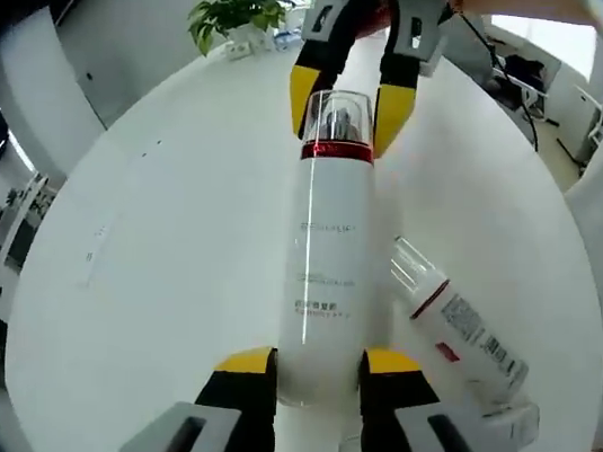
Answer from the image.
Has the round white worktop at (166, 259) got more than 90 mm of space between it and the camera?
yep
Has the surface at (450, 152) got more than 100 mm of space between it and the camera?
yep
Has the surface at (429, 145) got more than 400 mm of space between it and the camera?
nope
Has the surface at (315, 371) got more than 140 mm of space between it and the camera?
nope
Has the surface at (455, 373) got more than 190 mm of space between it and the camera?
nope
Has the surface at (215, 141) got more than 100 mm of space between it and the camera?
yep
